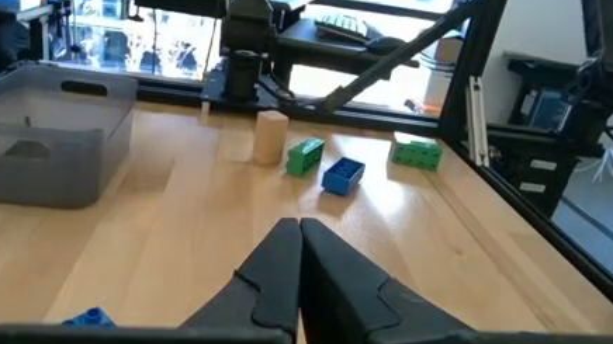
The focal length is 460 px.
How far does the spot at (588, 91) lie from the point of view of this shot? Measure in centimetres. 82.7 cm
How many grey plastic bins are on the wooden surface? Just one
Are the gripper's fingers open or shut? The gripper's fingers are shut.
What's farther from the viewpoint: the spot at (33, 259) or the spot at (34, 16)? the spot at (34, 16)
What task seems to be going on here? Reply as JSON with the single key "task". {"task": "a robot gripper picking up or sorting toy blocks on a table"}
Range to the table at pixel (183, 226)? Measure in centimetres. 44.6 cm
